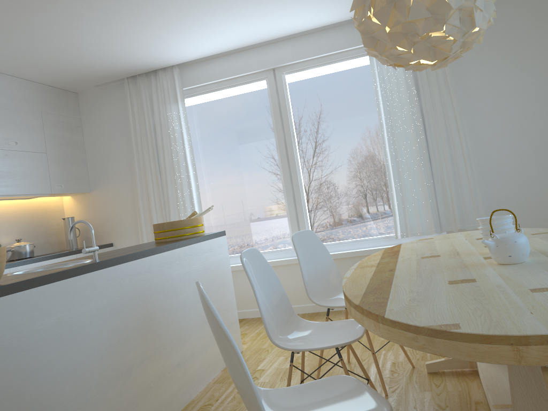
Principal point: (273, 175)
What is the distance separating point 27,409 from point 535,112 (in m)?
4.17

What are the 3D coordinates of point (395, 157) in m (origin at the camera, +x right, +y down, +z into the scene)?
(1.12, -0.17, 4.36)

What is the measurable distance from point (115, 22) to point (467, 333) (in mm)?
3505

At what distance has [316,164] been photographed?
15.5 feet

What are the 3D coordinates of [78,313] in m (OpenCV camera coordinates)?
(-0.86, 0.61, 2.09)

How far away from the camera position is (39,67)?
444 centimetres

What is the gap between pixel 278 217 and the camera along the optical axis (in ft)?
15.8

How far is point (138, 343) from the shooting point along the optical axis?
8.10ft

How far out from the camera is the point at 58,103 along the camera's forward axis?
5.10 metres

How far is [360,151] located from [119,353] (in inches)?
118

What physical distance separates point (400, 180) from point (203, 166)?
2055mm

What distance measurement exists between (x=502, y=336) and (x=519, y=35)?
381 centimetres

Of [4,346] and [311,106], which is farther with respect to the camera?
[311,106]

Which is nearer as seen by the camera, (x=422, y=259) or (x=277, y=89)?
(x=422, y=259)

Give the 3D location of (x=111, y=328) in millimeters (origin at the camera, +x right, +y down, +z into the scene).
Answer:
(-785, 735, 2280)

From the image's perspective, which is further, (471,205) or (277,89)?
(277,89)

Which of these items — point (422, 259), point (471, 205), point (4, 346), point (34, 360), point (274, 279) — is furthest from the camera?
point (471, 205)

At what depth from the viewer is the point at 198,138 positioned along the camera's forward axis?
5096 mm

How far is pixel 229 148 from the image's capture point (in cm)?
499

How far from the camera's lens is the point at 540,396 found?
1.42 m

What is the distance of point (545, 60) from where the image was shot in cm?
406

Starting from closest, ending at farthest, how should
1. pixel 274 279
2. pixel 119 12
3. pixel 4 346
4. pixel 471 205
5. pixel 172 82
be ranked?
pixel 4 346, pixel 274 279, pixel 119 12, pixel 471 205, pixel 172 82

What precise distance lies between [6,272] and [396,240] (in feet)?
11.2
